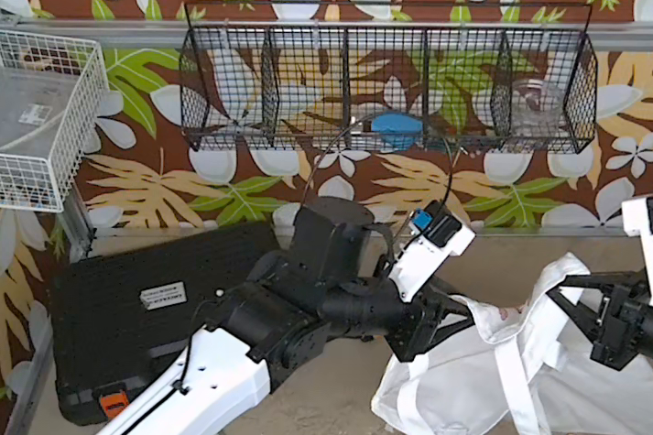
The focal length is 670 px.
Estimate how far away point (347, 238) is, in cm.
56.6
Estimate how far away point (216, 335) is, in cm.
52.9
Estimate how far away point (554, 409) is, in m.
0.871
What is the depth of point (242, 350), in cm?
52.0
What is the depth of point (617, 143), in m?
1.128
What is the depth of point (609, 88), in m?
1.036
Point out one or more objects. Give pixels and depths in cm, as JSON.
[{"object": "black wire basket", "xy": [474, 78], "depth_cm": 99.3}]
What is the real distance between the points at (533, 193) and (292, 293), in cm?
75.8
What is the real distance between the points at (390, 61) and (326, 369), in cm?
47.5
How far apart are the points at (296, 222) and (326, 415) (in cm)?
50.6
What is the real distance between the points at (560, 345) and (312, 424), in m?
0.466
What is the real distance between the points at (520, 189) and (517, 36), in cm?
32.0
